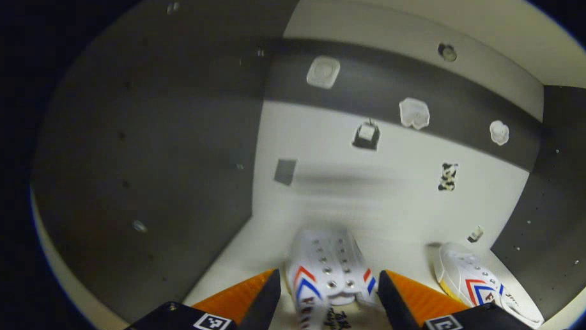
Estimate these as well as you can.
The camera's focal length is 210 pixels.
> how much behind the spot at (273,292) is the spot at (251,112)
Roughly 0.119 meters
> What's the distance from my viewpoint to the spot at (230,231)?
Roughly 0.246 meters
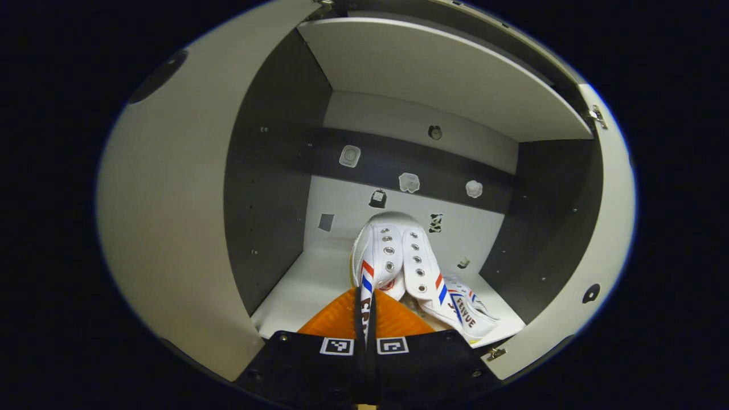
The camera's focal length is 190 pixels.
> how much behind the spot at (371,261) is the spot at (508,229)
Roughly 0.220 meters
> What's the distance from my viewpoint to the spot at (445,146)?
Roughly 0.388 meters
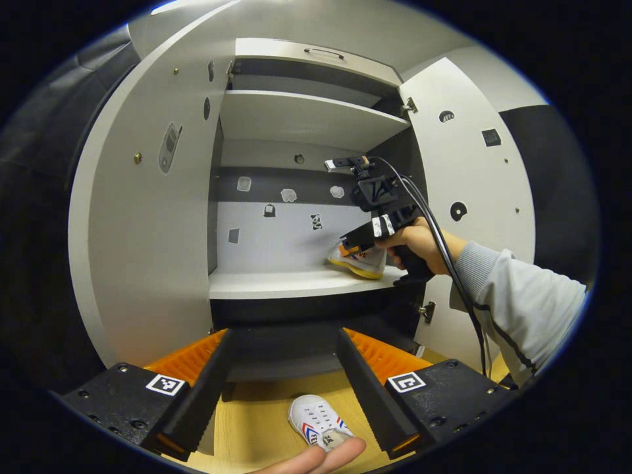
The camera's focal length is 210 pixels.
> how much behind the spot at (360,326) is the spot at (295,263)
Roughly 0.143 meters
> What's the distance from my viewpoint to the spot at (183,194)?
Roughly 0.187 meters
